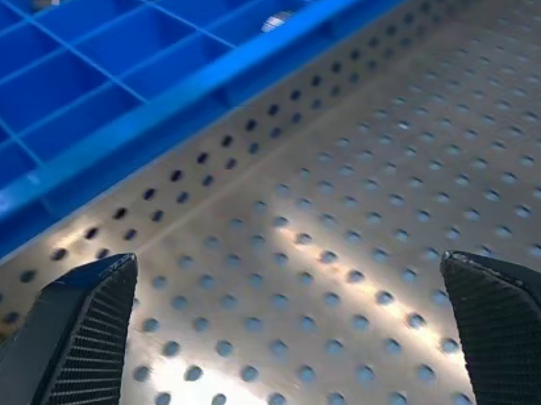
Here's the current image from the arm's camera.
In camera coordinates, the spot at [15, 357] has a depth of 6 cm.
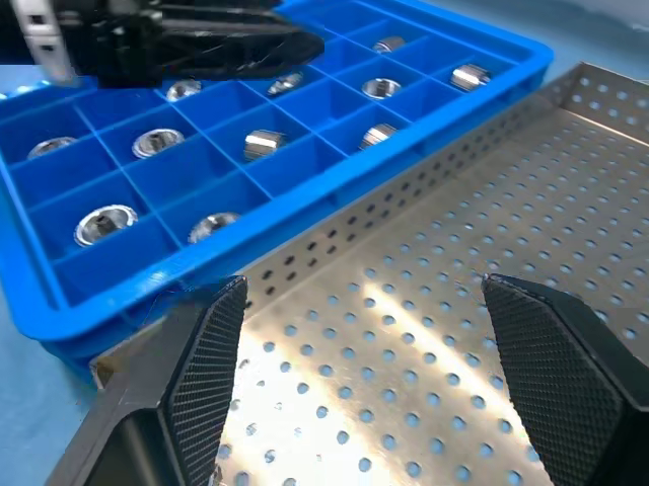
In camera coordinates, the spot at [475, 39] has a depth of 33 cm.
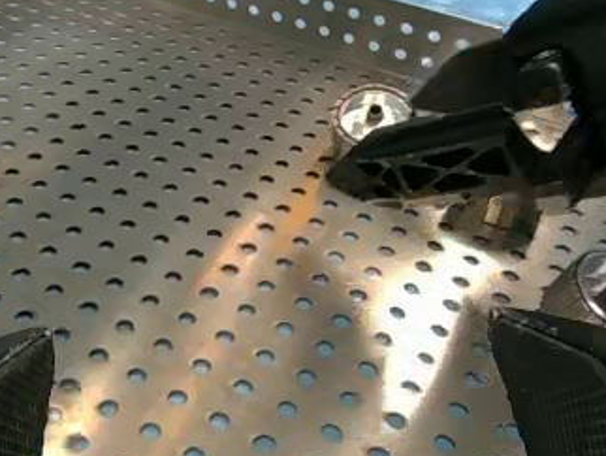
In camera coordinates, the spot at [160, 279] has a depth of 25 cm.
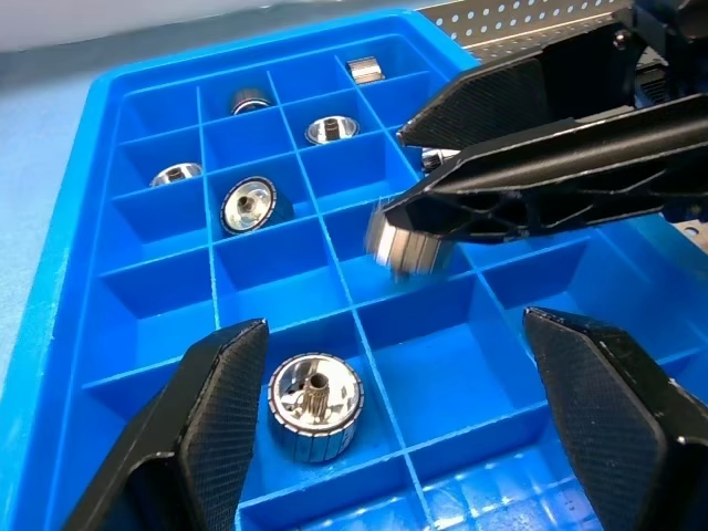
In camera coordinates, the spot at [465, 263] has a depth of 18 cm.
